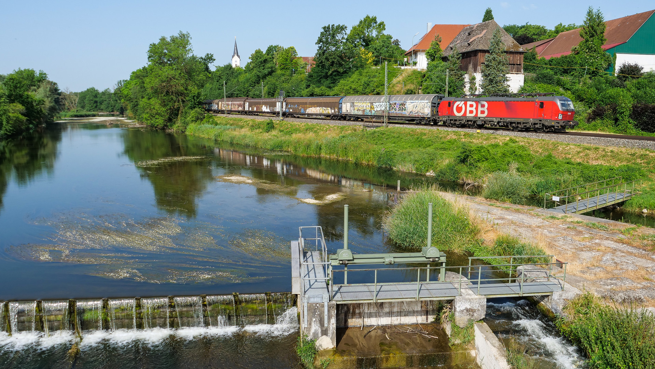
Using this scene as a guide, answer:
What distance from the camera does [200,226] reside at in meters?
23.2

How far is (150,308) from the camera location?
13734 mm

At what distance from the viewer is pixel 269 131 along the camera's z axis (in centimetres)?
5809

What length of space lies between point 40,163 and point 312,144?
27369mm

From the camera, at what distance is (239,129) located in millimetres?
62938

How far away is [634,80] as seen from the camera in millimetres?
51938

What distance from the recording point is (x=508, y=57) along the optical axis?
58.3 meters

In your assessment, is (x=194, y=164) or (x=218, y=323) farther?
(x=194, y=164)

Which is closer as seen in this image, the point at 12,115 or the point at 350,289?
the point at 350,289

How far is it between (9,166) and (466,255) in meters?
42.5

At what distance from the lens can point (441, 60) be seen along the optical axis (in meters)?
69.1

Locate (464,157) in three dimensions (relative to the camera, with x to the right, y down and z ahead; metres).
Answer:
(10.68, -2.11, 34.25)

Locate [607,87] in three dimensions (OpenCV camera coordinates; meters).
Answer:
(31.59, -10.88, 49.69)

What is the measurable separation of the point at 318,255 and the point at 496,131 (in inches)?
1116

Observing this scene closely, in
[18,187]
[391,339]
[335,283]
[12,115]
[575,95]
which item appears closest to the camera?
[391,339]

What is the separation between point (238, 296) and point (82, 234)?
1224 cm

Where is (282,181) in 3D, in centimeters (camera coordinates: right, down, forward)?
(-357, -20, 3475)

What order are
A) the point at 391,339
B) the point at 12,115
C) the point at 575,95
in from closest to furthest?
the point at 391,339, the point at 575,95, the point at 12,115

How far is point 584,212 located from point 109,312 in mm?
22729

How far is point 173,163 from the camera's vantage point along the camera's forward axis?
43250 mm

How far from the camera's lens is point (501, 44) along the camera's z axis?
184ft

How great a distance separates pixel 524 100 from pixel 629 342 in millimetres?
31708

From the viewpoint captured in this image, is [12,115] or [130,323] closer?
[130,323]
